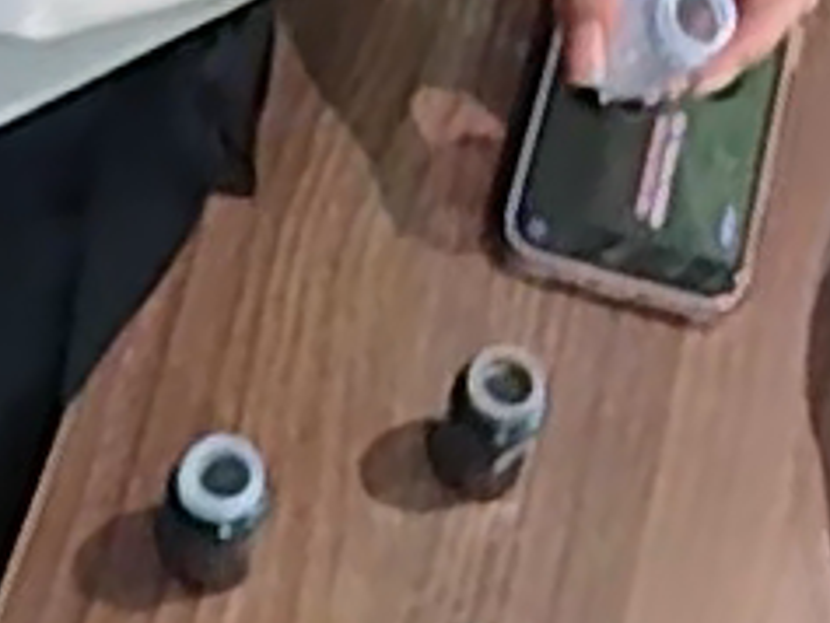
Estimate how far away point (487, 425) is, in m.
0.618
